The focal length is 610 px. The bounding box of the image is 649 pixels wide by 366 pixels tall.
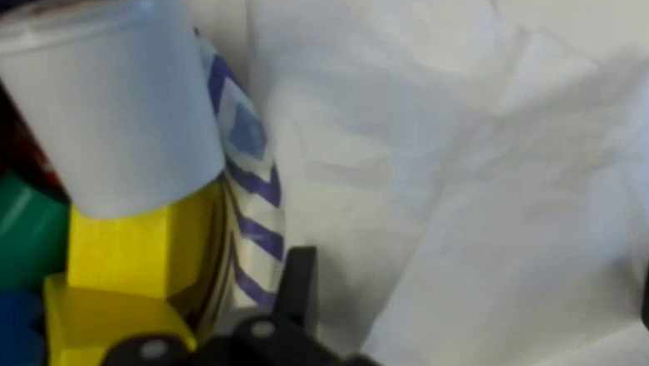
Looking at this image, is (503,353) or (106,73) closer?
(106,73)

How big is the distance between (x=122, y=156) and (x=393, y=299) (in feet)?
0.234

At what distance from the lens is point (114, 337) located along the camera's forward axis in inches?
5.60

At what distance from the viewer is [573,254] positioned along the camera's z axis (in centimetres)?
15.1

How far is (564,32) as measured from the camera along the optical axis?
18.5cm

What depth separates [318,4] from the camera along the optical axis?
190 millimetres

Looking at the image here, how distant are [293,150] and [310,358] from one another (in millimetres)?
66

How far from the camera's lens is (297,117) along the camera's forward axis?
15.8cm

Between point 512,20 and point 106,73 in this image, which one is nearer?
point 106,73

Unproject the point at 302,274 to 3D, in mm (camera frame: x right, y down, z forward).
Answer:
(-5, 21, 140)

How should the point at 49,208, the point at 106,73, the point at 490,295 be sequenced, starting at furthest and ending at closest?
1. the point at 49,208
2. the point at 490,295
3. the point at 106,73

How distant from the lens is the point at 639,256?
15.4cm

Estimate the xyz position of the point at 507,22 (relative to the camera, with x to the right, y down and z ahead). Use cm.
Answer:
(5.6, -4.9, 18.6)

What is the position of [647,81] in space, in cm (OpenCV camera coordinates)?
(9.5, -3.0, 17.4)

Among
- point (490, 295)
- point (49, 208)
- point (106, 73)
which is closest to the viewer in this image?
point (106, 73)

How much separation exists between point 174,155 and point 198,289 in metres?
0.060

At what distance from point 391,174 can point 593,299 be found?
0.062 metres

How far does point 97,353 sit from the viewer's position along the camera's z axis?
0.137 meters

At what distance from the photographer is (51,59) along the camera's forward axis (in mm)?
122

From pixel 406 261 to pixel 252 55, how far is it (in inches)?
2.77

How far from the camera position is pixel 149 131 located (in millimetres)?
133

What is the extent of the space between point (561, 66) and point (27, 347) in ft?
0.552
